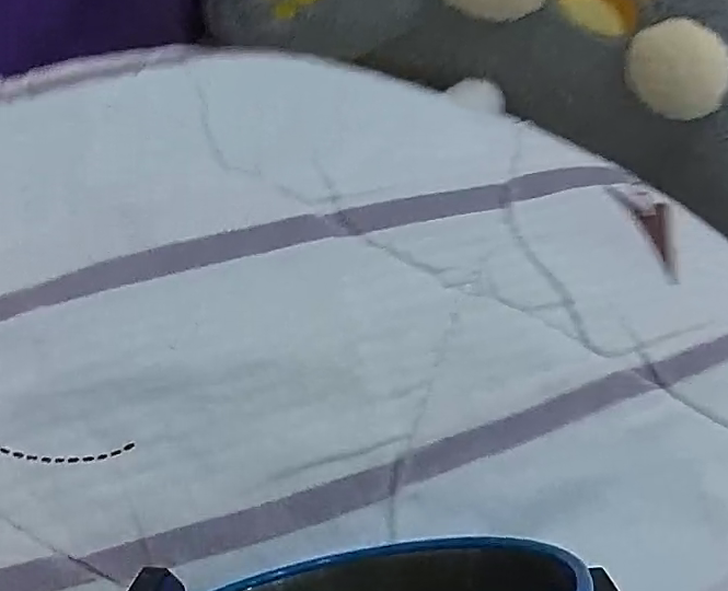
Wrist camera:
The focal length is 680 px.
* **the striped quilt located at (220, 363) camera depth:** 14.3 centimeters
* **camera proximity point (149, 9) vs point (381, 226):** point (381, 226)
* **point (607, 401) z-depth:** 15.7 centimeters
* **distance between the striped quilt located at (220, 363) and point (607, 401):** 9.2 centimeters
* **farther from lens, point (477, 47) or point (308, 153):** point (477, 47)
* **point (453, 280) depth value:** 16.2 centimeters
